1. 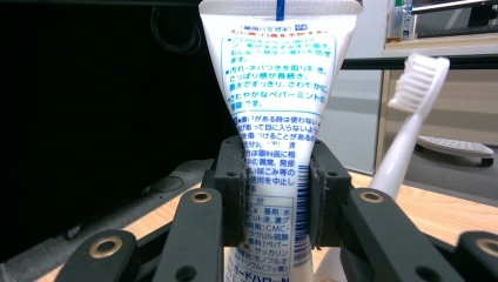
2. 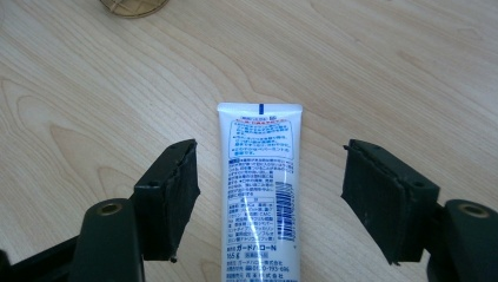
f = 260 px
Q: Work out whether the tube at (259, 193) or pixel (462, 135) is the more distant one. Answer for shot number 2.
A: pixel (462, 135)
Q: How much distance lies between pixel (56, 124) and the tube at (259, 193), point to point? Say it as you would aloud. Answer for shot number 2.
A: one hundred sixty-seven millimetres
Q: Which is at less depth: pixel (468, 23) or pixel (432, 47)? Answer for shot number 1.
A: pixel (432, 47)
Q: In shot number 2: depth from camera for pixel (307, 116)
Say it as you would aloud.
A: one hundred ninety-three millimetres
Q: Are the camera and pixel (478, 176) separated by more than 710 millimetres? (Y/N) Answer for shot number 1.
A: Y
